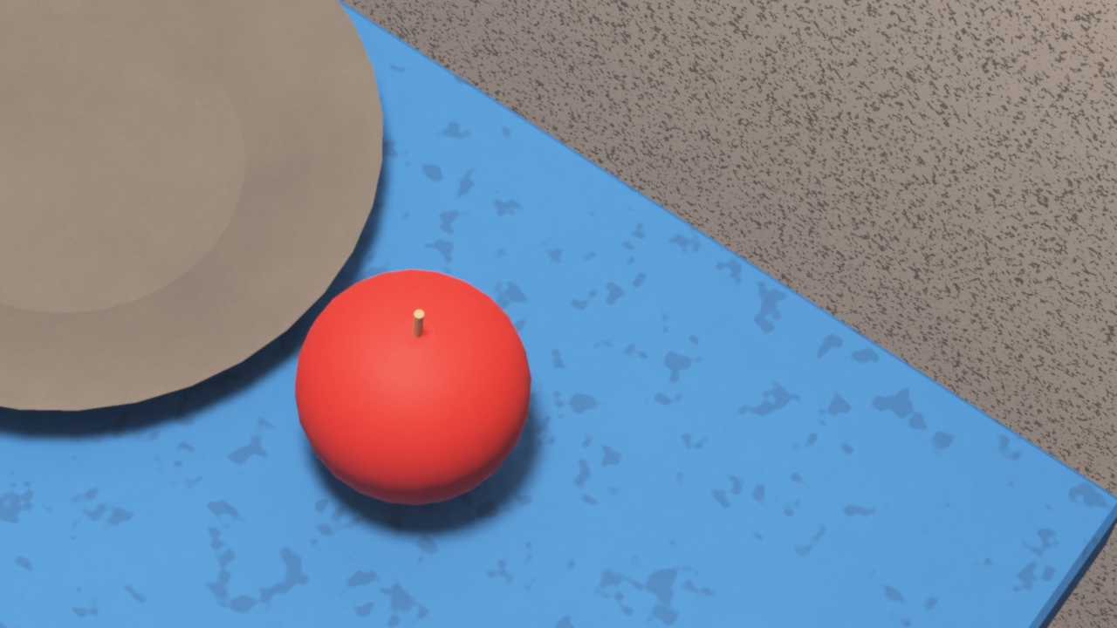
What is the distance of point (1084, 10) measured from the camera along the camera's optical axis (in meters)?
1.06

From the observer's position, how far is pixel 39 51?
954 mm

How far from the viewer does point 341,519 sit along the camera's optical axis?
0.89 meters

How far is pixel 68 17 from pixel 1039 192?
0.35 metres

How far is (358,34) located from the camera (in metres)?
0.95

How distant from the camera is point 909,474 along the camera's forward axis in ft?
3.00

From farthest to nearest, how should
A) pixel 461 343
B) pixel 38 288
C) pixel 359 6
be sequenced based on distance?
pixel 359 6
pixel 38 288
pixel 461 343

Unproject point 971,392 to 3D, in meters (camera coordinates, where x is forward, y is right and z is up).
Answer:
(1.268, 0.153, -0.029)

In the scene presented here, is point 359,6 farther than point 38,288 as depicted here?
Yes

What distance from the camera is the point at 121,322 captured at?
2.985 ft

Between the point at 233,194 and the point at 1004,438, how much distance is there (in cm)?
21.9

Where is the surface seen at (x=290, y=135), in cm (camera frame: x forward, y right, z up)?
(94.0, -7.3, 4.9)

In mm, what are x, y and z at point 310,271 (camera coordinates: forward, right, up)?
(910, -66, 11)

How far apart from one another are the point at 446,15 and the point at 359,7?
2.00 inches

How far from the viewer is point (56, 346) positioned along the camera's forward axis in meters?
0.90

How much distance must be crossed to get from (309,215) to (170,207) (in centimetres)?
3.9

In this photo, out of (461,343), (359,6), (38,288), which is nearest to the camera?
(461,343)

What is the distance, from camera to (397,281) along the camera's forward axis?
87.2 centimetres

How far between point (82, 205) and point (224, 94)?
0.05 m

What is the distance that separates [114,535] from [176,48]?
149 millimetres

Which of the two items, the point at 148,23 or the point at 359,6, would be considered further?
the point at 359,6

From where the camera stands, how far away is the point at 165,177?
36.88 inches
